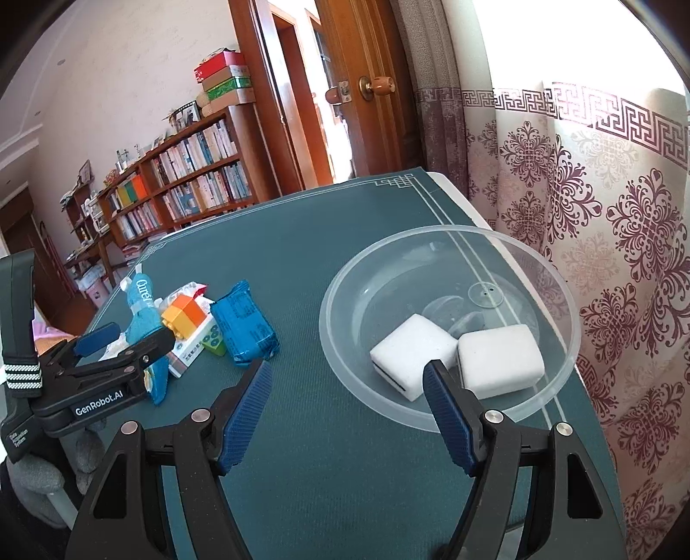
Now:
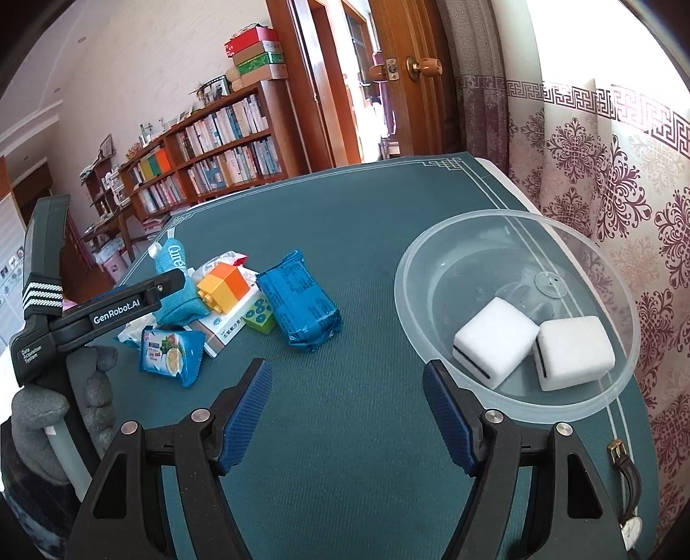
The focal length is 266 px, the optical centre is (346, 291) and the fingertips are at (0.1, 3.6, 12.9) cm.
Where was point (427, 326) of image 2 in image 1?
[349, 345]
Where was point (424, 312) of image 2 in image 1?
[350, 331]
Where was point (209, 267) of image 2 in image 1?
[173, 298]
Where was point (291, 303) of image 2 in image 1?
[236, 329]
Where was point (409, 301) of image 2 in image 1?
[331, 323]
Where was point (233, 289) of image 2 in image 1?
[192, 318]
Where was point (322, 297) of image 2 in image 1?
[262, 322]
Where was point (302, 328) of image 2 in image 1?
[245, 350]
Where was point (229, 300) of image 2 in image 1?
[188, 328]
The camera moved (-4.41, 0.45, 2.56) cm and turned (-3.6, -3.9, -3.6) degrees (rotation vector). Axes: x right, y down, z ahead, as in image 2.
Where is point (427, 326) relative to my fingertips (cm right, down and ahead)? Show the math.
In image 1: (349, 345)
Lens distortion: small
With the camera's turn undone = (349, 345) rotated by (3.6, 3.9, 3.6) degrees = (364, 329)
Disparity in x = 364 - 427 = -63 px
Pixels from centre = 364 - 346 = 18 px
Depth = (focal length × move right - pixels from centre × move ahead) / disparity = (266 × (-4.41) - 18 × 2.56) / (-63) = (-1173.06 - 46.08) / (-63) = -1219.14 / (-63) = 19.4 cm
Right of the camera ≈ 6.2 cm
Down from the camera ≈ 2.7 cm
Offset = (right, down, depth) - fingertips = (6.2, 2.7, 19.4) - (0.1, 3.6, 12.9) = (6.1, -0.9, 6.5) cm
Between the fingers? no
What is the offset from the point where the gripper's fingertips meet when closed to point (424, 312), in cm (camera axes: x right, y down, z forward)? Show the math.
In image 1: (350, 331)
Lens distortion: small
With the camera's turn undone = (350, 331) rotated by (3.6, 3.9, 3.6) degrees = (366, 315)
Disparity in x = 366 - 424 = -58 px
Pixels from centre = 366 - 346 = 20 px
Depth = (focal length × move right - pixels from centre × move ahead) / disparity = (266 × (-4.41) - 20 × 2.56) / (-58) = (-1173.06 - 51.2) / (-58) = -1224.26 / (-58) = 21.1 cm
Right of the camera ≈ 6.4 cm
Down from the camera ≈ 1.7 cm
Offset = (right, down, depth) - fingertips = (6.4, 1.7, 21.1) - (0.1, 3.6, 12.9) = (6.3, -1.9, 8.2) cm
Between the fingers? no
